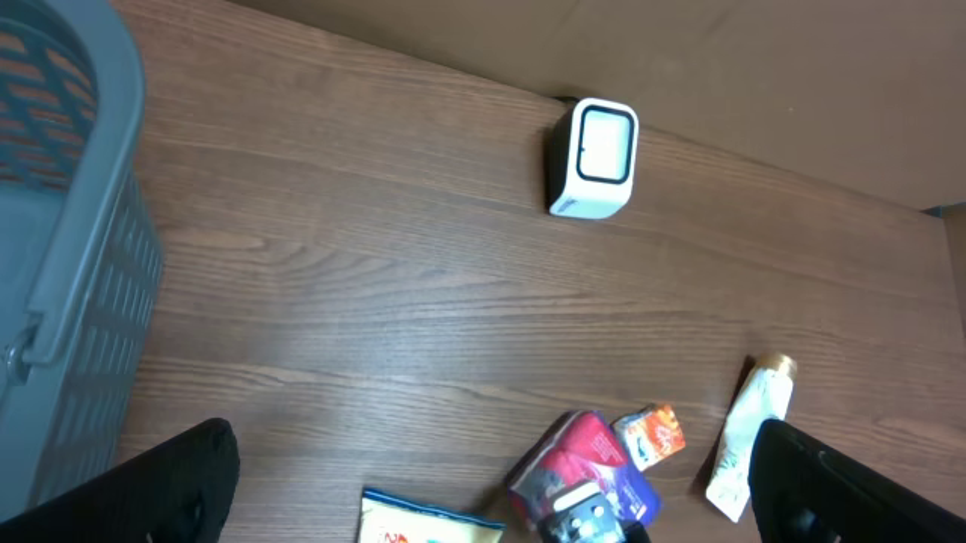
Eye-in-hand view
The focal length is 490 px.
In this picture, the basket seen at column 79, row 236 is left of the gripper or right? left
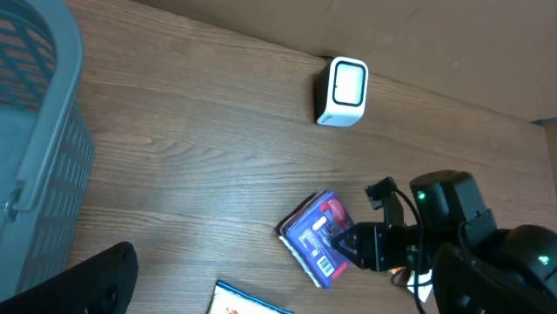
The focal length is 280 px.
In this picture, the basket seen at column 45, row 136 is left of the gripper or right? left
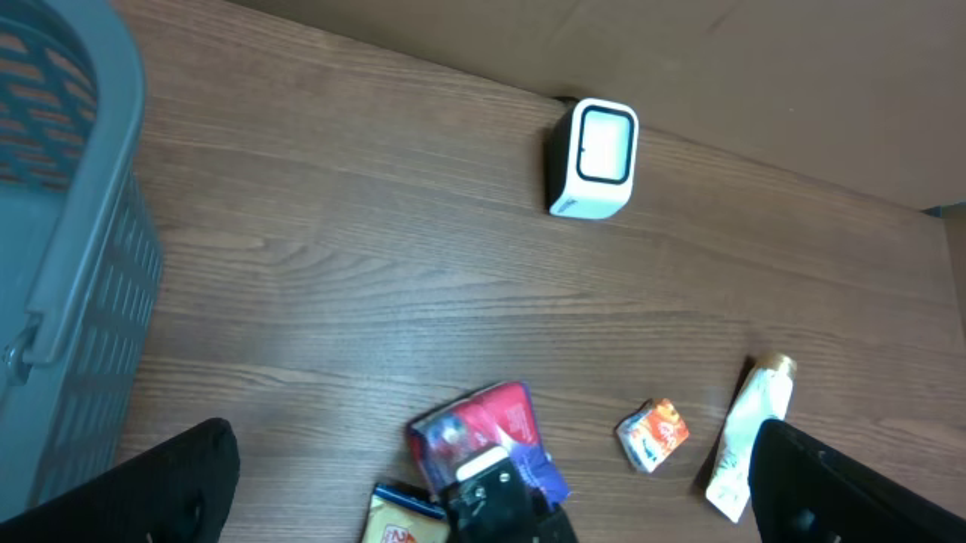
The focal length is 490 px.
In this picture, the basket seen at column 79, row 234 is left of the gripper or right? left
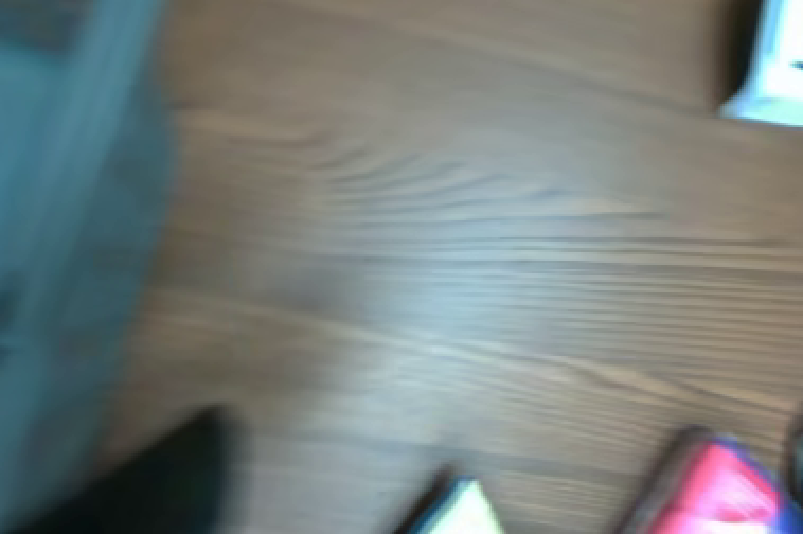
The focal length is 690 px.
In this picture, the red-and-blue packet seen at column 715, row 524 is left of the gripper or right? right
